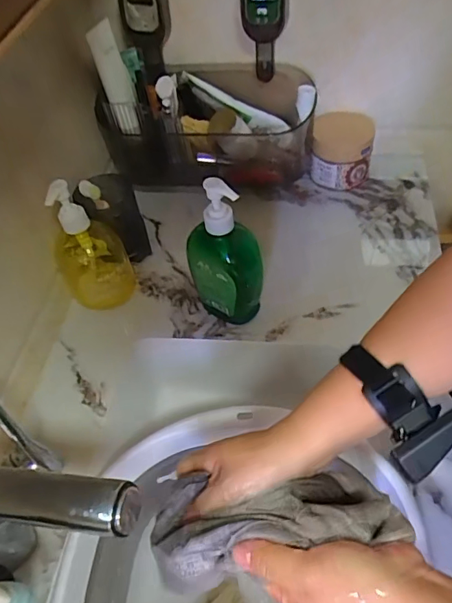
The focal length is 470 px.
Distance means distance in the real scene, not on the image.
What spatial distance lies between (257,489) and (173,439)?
17.9cm

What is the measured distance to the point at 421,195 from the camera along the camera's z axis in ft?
2.323

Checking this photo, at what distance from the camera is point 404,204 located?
70.1cm

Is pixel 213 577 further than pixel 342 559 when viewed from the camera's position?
Yes

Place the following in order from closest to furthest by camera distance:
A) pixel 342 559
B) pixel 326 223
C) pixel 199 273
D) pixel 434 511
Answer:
pixel 342 559
pixel 434 511
pixel 199 273
pixel 326 223

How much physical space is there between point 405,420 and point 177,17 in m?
0.628

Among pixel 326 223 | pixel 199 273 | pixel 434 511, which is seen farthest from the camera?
pixel 326 223

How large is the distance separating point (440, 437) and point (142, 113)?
0.570 meters

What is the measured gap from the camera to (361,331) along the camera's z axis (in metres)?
0.560

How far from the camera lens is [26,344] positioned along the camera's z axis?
1.857 feet

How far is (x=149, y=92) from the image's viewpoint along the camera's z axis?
2.177 ft

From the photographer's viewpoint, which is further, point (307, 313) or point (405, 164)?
point (405, 164)

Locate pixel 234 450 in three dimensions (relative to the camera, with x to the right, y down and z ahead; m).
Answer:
(0.007, 0.116, 0.350)

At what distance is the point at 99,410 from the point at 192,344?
0.137m

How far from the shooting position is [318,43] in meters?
0.664

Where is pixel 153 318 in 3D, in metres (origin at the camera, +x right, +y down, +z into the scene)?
(-0.093, 0.024, 0.613)

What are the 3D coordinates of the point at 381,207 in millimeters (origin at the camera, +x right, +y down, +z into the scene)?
(237, -140, 707)

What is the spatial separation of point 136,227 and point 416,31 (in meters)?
0.458

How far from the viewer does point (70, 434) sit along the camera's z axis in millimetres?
518

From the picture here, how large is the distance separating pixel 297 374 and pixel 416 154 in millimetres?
429

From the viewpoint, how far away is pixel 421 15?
0.621m

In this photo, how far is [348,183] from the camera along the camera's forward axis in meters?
0.726

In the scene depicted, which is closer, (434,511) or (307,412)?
(307,412)
